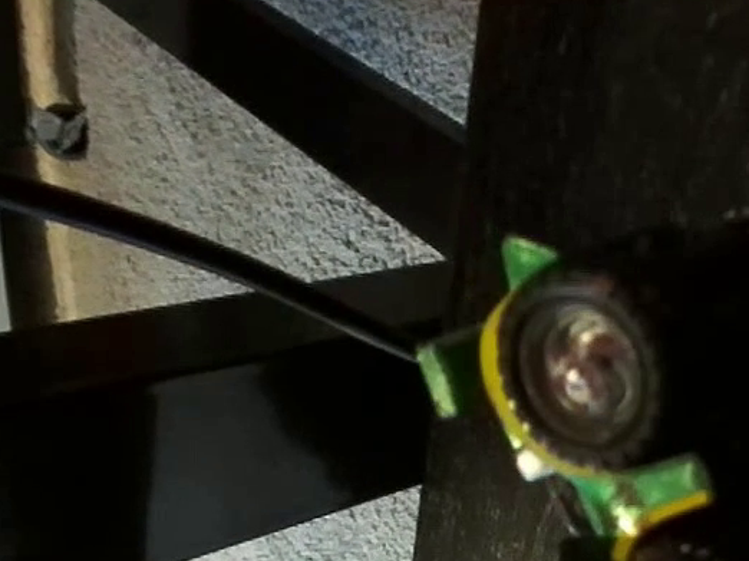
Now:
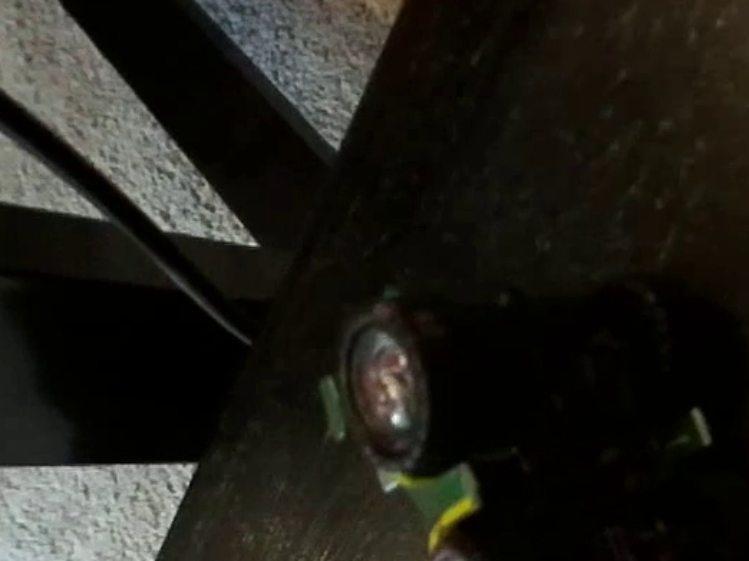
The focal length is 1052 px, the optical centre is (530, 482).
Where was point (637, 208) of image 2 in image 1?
out of view
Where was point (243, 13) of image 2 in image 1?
[362, 27]
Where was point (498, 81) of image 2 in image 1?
[589, 64]
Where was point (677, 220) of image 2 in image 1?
out of view
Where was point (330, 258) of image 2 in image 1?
[481, 286]
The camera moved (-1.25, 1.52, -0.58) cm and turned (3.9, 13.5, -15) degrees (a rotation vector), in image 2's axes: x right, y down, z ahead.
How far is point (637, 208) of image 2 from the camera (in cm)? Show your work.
In image 1: out of view, so can't triangulate
Estimated depth ≈ 21.3 cm
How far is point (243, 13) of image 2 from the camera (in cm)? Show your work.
In image 1: (362, 27)
Lens distortion: small
With the camera's turn undone = (362, 27) rotated by (-3.9, -13.5, 15) degrees = (226, 27)
Shift in x = 226 − 243 = -17 px
Pixels from centre = 226 − 530 = -304 px
Depth = (focal length × move right − pixels from centre × move ahead) ÷ shift = (1052 × (-1.25) − (-304) × (-0.58)) ÷ (-17) = (-1315 − 176.32) ÷ (-17) = -1491.32 ÷ (-17) = 87.7 cm
